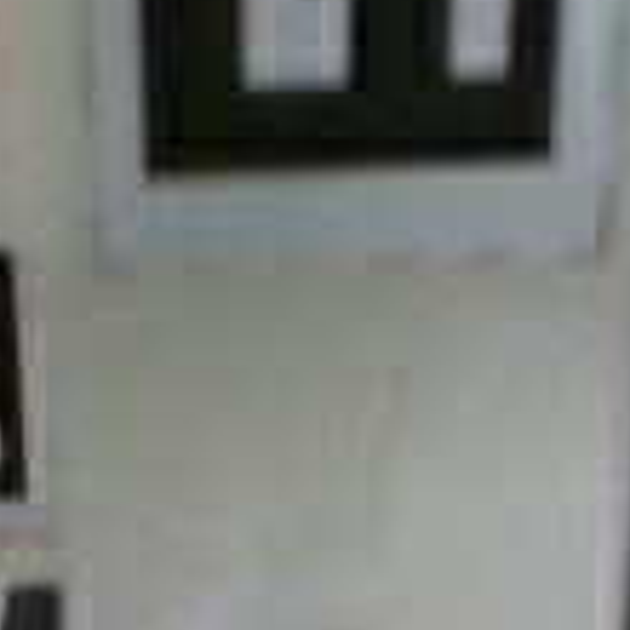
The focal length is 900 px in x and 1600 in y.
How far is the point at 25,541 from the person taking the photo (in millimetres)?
97

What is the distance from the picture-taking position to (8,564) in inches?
3.81

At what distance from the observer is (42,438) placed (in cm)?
9.5

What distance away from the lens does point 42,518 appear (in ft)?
0.32
